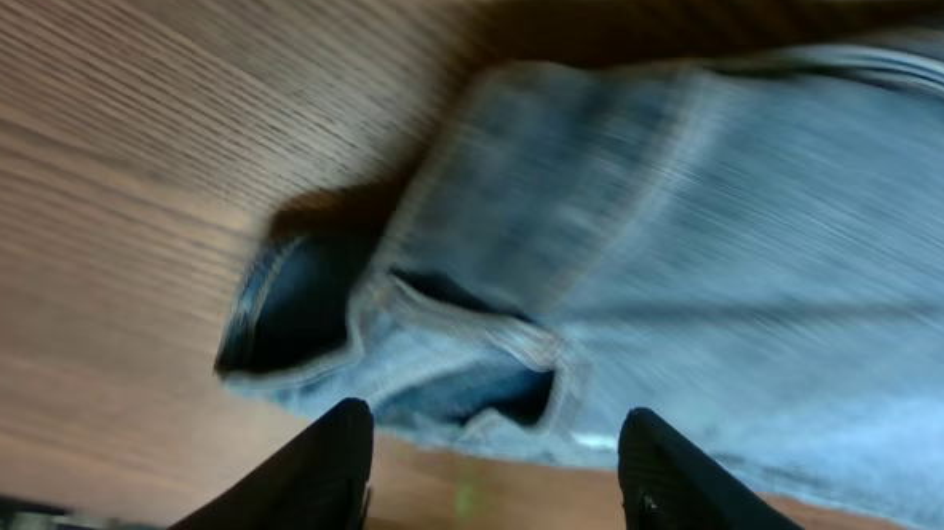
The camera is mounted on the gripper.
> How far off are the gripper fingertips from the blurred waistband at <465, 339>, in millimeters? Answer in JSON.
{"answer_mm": 48}
